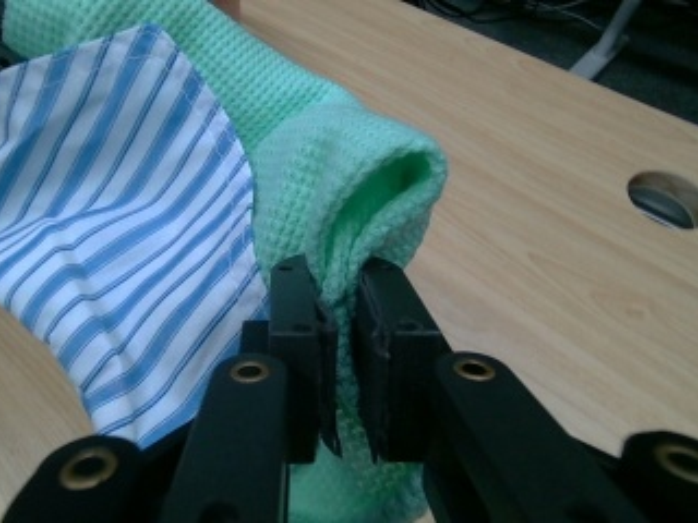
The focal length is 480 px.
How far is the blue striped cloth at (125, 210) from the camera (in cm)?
11.0
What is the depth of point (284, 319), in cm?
7.6
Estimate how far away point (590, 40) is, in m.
1.538
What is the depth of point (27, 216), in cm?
12.2
